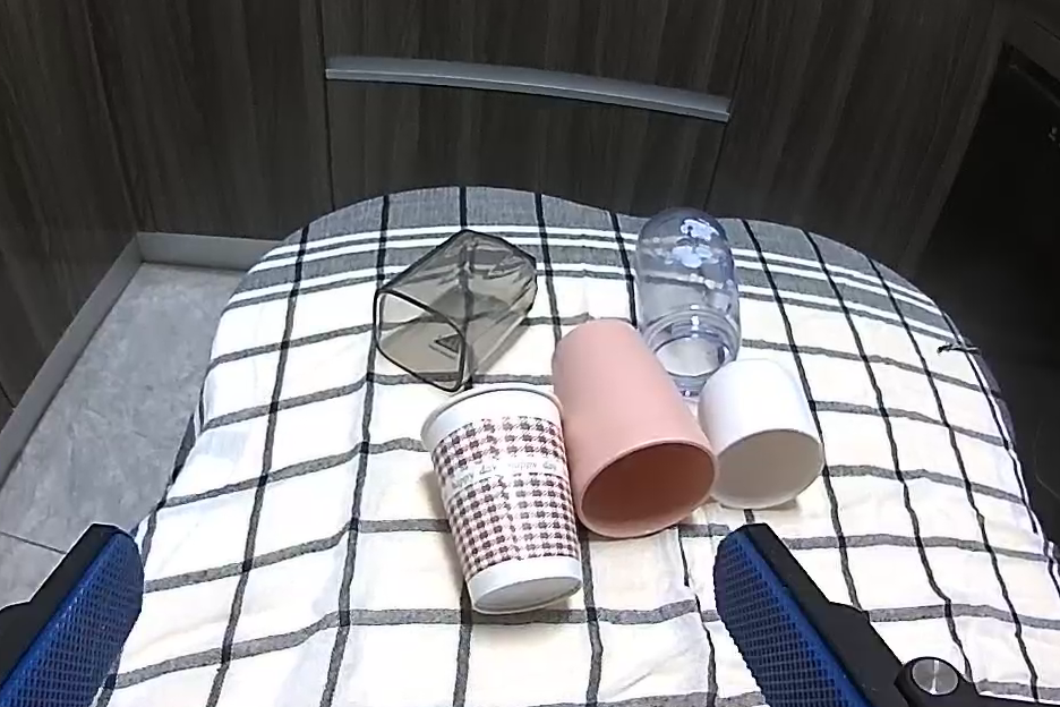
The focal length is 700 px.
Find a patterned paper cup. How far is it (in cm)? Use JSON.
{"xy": [495, 441], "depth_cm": 31.2}
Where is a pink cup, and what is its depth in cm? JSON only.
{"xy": [627, 389], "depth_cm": 33.6}
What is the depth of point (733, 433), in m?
0.328
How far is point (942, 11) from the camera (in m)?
0.713
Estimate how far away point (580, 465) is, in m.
0.322
